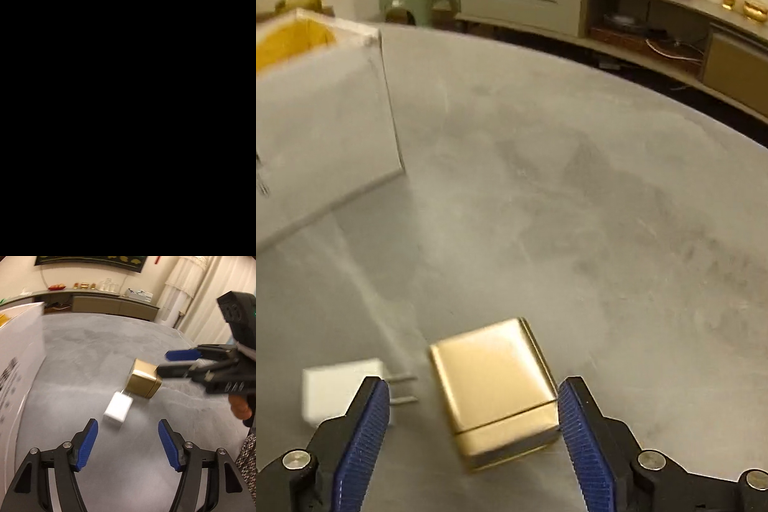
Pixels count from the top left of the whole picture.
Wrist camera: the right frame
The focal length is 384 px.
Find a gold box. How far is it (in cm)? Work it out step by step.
Position in the image: (494, 390)
Edge pixels: (445, 409), (552, 376)
Span in pixels = √((552 − 445)² + (409 − 376)²) = 112 px
True span ≈ 4.5 cm
Distance from the camera = focal length × true span ÷ span in pixels = 384 × 4.5 ÷ 112 = 15.4 cm
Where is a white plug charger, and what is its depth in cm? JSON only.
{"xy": [331, 393], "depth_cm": 18.4}
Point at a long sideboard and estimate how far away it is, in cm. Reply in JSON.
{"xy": [755, 60], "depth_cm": 81.4}
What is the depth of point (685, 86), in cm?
120.4
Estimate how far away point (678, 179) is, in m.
0.292
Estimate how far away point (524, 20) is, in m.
1.312
